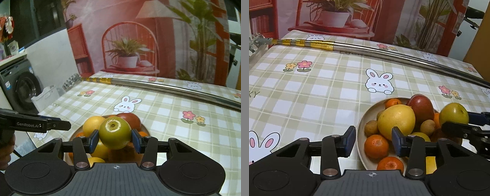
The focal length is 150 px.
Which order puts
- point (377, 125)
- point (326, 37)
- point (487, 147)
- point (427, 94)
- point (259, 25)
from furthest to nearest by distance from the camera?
point (259, 25)
point (326, 37)
point (427, 94)
point (377, 125)
point (487, 147)

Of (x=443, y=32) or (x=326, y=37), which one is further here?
(x=443, y=32)

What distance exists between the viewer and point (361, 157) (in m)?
0.190

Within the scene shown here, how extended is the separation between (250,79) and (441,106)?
0.507 m

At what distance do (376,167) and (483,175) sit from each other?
0.586 feet

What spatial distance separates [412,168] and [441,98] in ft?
1.165

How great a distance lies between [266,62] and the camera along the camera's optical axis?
33.8 centimetres

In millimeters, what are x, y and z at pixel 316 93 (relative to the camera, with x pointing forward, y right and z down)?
(295, -113, -8)

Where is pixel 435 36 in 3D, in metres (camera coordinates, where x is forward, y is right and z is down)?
(0.731, 0.387, -0.363)

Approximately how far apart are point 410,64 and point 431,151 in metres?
0.406

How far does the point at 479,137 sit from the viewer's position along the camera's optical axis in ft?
0.393

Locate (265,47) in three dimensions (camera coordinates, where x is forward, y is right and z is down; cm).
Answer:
(42.8, -40.5, -19.1)

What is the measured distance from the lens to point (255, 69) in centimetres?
30.7

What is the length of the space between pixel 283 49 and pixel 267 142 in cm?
33.0

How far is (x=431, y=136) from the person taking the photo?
219 mm

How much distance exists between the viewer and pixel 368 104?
303mm

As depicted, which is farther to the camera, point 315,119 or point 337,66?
point 337,66

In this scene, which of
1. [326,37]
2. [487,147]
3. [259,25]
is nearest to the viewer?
[487,147]

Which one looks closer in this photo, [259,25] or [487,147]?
[487,147]

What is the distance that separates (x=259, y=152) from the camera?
0.176 metres

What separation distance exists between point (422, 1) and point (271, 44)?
28.80 inches

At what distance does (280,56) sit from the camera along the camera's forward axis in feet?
1.208

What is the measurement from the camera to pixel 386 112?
8.55 inches
